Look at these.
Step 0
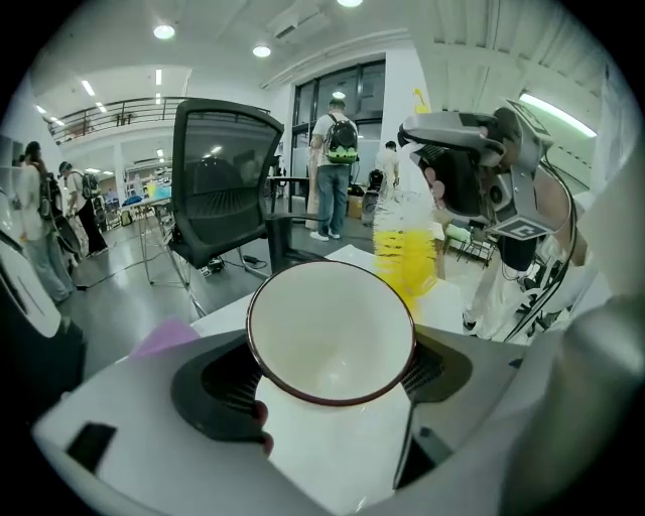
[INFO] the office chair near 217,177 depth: 496 millimeters
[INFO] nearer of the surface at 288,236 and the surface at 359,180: the surface at 288,236
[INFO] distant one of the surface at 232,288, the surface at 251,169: the surface at 232,288
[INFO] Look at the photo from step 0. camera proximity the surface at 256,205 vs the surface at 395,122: the surface at 256,205
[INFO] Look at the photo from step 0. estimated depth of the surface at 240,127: 423 millimeters
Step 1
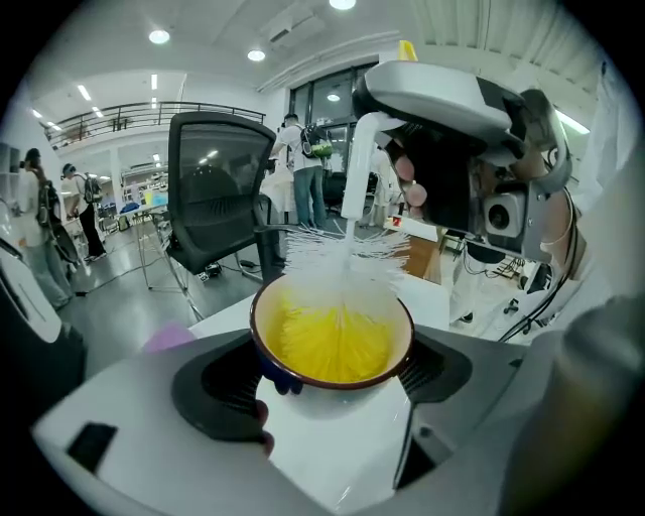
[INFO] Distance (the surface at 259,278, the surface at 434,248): 1307 millimeters
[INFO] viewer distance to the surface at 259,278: 1104 millimeters
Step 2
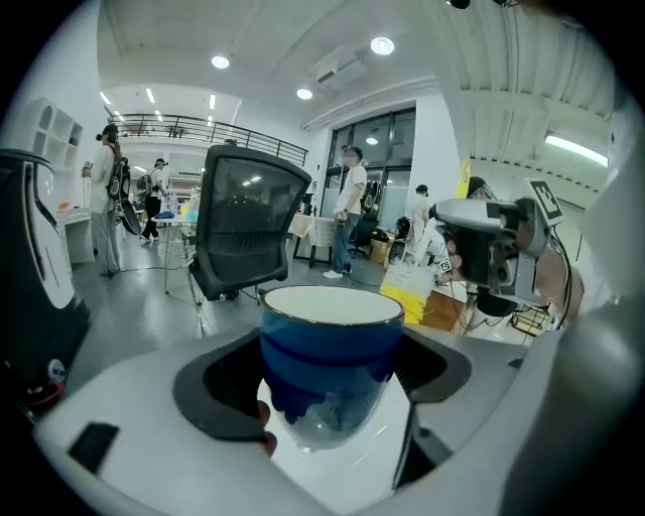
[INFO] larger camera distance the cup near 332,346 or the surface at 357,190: the surface at 357,190
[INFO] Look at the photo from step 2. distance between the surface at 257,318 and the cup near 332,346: 1156 millimeters
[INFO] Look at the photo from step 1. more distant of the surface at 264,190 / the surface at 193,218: the surface at 264,190
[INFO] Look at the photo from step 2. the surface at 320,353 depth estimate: 66 millimeters
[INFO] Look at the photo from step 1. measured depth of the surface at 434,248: 950 millimeters
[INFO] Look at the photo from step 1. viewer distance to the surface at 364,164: 67 millimeters
